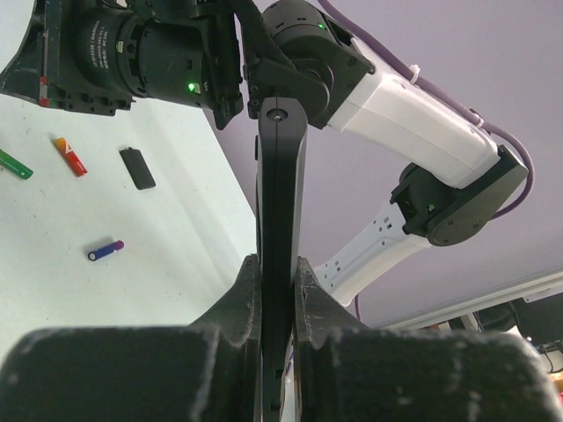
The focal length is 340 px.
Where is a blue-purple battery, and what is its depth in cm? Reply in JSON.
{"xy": [98, 254], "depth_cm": 34.5}
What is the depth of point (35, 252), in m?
0.290
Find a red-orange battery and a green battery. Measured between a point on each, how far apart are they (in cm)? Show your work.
Red-orange battery: pixel (67, 153), depth ≈ 35.7 cm
Green battery: pixel (9, 162), depth ≈ 29.3 cm
Offset in the image plane ≈ 2.1 cm
Depth offset = 35.7 − 29.3 = 6.4 cm
Total distance = √(offset in the image plane² + depth offset²) = √(2.1² + 6.4²) = 6.7 cm
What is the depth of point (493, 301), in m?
0.798
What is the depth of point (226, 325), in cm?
7.8
